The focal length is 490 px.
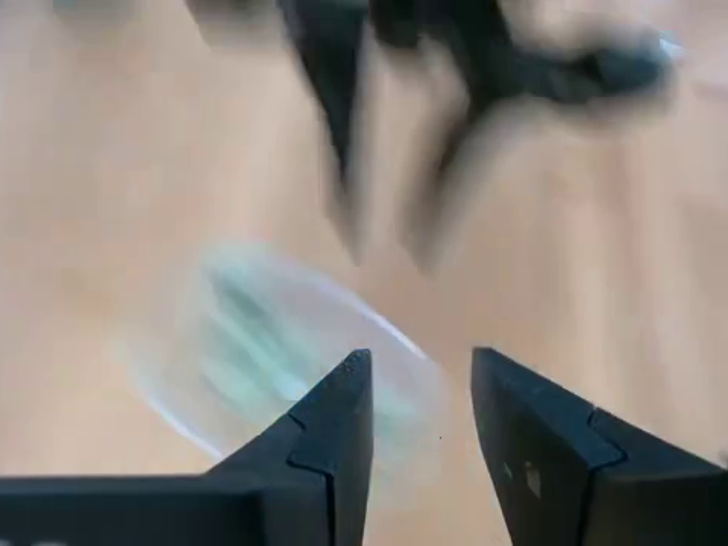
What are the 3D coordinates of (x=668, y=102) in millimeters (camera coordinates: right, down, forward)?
(248, -139, 393)

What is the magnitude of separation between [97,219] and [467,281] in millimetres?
247

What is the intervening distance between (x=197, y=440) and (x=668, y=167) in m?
0.372

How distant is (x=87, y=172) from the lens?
1.137 feet

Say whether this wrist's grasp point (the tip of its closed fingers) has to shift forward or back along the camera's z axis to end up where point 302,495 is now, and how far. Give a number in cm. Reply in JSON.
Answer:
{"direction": "back", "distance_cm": 6.3}

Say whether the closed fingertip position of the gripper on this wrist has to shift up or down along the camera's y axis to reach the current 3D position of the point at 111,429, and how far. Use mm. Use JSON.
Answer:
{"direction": "down", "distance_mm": 65}

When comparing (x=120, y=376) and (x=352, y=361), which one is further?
(x=120, y=376)

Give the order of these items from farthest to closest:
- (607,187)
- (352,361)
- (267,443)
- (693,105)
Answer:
(693,105) > (607,187) > (352,361) > (267,443)

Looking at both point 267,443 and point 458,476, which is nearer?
point 267,443

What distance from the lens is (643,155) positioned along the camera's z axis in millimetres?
366

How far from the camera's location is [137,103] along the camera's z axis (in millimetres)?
378

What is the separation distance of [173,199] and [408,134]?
17.5cm

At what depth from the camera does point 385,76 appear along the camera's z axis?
0.399 m

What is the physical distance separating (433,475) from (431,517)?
0.80 inches

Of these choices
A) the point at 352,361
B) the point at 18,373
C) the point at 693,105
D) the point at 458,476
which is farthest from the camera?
the point at 693,105

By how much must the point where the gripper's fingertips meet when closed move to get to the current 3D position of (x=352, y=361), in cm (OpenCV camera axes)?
(-1.4, -0.2, -1.0)

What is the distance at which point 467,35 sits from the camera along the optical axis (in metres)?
0.184

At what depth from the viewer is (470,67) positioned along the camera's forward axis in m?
0.189

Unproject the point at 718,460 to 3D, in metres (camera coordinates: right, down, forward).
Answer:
(0.195, 0.103, 0.262)

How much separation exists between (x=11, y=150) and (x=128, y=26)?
0.487 ft

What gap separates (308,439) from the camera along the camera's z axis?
6.6cm

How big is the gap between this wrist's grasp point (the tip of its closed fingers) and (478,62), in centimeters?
13.1

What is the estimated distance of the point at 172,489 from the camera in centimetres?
3.5

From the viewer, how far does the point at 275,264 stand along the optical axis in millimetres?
315

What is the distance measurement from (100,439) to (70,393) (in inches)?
1.31

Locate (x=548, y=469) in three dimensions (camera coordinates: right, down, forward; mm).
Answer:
(26, 28, 69)

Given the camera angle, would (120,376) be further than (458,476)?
Yes
